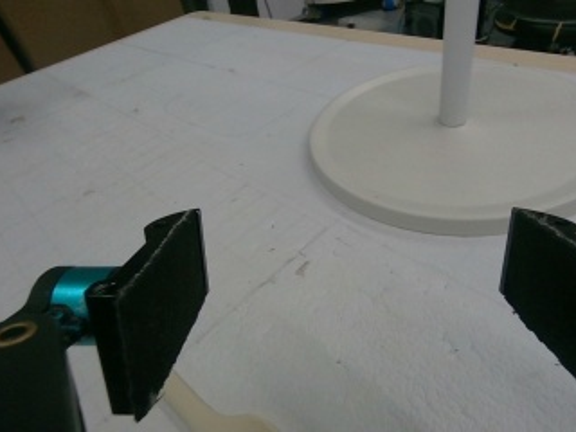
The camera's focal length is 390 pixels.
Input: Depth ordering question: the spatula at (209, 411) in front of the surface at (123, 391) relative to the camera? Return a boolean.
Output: False
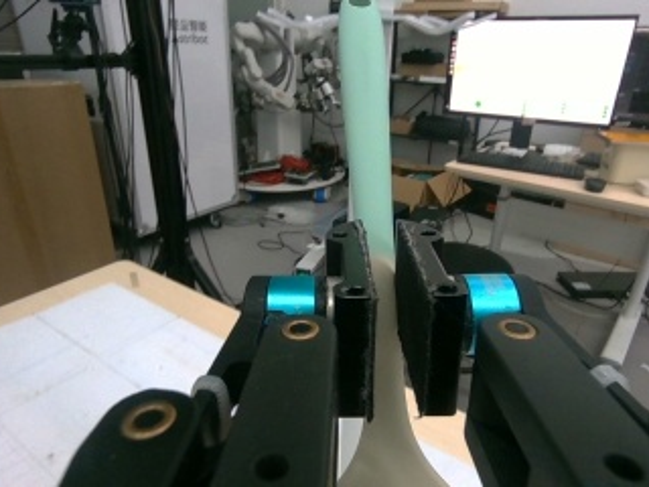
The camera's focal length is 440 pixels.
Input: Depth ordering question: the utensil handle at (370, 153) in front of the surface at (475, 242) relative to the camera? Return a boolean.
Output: True
